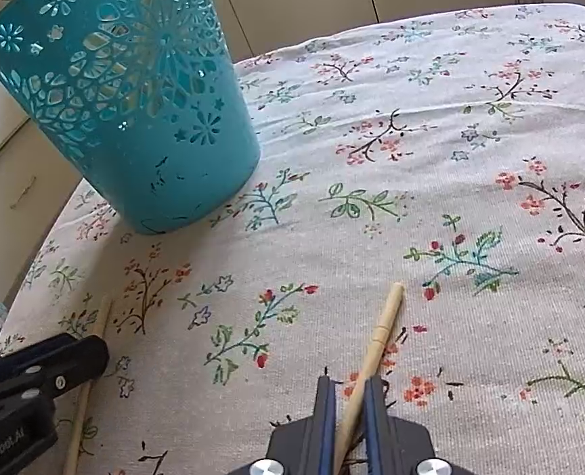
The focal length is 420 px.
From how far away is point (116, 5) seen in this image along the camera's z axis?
0.489ft

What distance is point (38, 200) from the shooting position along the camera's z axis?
48.86 inches

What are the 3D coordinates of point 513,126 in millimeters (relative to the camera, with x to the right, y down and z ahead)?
(113, -62, 192)

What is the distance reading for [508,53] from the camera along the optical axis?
0.828ft

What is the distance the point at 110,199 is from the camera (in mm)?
227

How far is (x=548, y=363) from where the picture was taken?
106mm

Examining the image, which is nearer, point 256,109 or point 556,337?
point 556,337

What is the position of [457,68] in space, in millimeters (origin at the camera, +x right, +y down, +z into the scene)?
(109, -121, 256)

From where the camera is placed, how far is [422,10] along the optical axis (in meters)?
0.92

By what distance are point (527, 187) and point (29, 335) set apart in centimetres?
29.4

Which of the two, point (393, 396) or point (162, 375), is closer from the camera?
point (393, 396)

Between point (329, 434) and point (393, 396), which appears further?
point (393, 396)

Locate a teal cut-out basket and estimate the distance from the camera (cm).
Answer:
(127, 86), 17.3 cm

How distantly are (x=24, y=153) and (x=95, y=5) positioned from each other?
1.33 meters

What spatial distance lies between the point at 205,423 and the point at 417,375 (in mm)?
78

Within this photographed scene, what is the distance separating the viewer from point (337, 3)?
97.0cm

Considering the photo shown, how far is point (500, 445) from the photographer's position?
0.312ft

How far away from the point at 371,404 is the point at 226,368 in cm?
7.0
